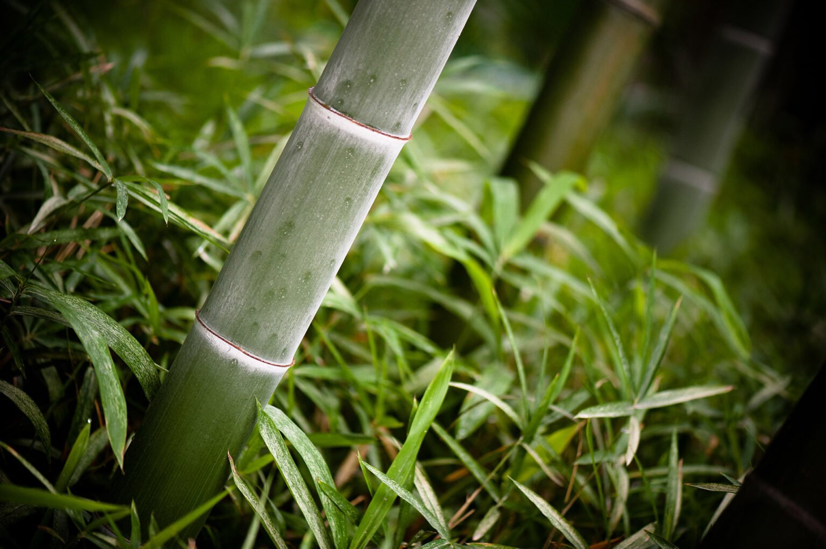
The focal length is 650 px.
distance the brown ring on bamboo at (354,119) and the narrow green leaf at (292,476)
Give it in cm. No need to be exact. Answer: roughly 30 centimetres
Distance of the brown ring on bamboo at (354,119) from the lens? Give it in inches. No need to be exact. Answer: roughly 20 inches
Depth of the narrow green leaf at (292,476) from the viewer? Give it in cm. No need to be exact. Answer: roughly 55 centimetres
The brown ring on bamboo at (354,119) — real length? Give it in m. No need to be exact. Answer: roughly 0.09 metres
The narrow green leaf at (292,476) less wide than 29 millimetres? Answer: yes
